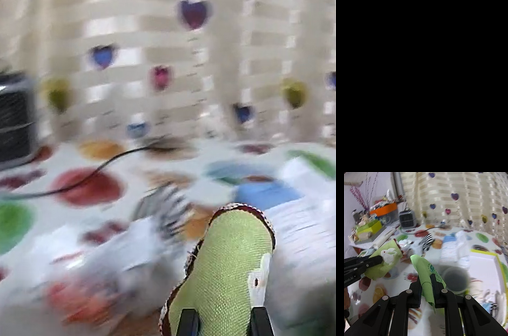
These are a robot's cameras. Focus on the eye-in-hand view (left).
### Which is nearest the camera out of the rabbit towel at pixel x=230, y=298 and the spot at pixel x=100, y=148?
the rabbit towel at pixel x=230, y=298

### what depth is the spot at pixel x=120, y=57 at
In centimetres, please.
57.9 cm

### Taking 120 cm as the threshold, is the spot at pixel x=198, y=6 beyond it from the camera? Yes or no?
no

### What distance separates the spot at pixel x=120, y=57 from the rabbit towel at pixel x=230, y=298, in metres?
0.542 m

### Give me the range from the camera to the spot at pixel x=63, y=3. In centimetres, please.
51.4 cm

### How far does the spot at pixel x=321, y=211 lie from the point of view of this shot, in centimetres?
27.5 cm

